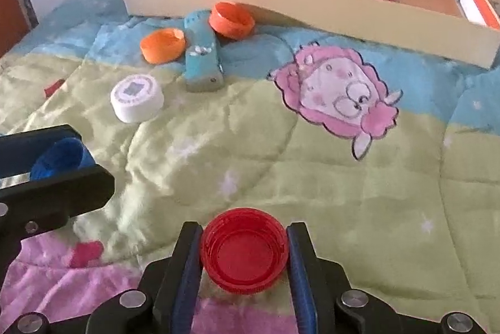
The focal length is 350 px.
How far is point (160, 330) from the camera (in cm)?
7.1
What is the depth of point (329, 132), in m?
0.175
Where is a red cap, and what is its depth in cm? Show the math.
Location: (245, 243)
Edge pixels: (244, 208), (244, 294)
Span in the image = 294 - 208 = 86 px
Real span ≈ 3.0 cm
Depth = focal length * real span / span in the image = 350 * 3.0 / 86 = 12.2 cm
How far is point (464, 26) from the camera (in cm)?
19.4
